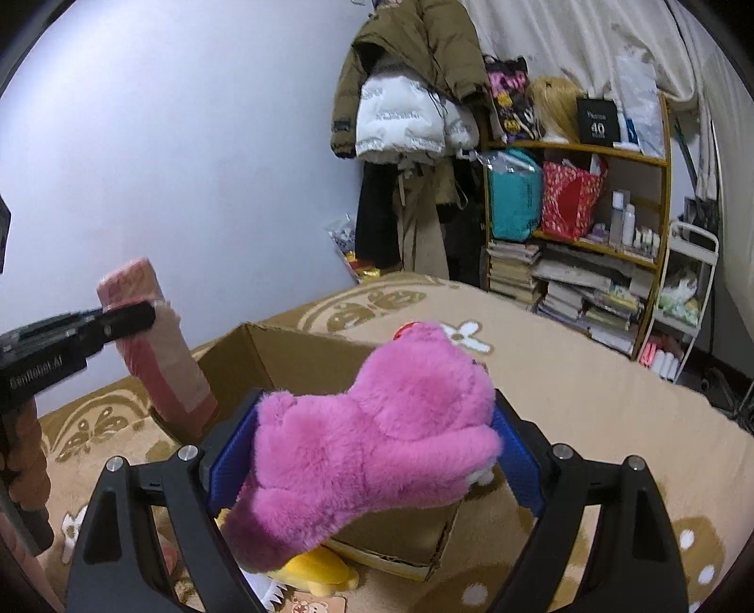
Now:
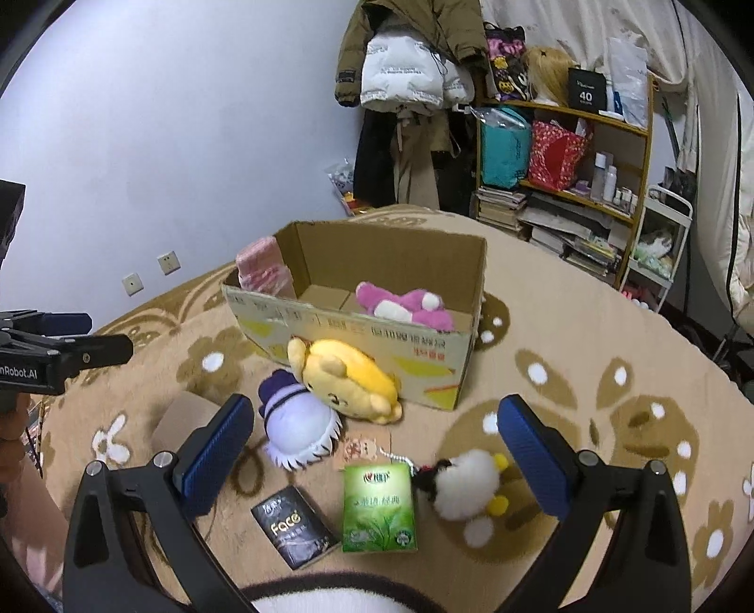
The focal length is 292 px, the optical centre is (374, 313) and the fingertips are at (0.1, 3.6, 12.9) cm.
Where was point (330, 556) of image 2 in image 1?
out of view
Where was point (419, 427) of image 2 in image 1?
[380, 598]
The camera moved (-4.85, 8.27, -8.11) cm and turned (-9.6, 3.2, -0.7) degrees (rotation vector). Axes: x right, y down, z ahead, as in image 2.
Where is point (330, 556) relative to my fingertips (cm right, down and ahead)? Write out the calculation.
In image 1: out of view, so can't triangulate
Depth ≈ 17.1 cm
Right of the camera ≈ -3.6 cm
Down from the camera ≈ 19.5 cm
From the fingertips = (right, down, depth) − fingertips = (-3.6, 19.5, 17.1) − (0.1, 3.6, 12.9) = (-3.7, 15.9, 4.2) cm
Would closing now pinch that exact spot? no
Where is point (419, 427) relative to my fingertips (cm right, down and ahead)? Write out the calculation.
In image 1: (380, 598)
Lens distortion: too large to triangulate
Depth ≈ 25.8 cm
Right of the camera ≈ 4.2 cm
Down from the camera ≈ 10.8 cm
From the fingertips = (right, down, depth) − fingertips = (4.2, 10.8, 25.8) − (0.1, 3.6, 12.9) = (4.1, 7.2, 12.9) cm
Would closing now pinch that exact spot? no
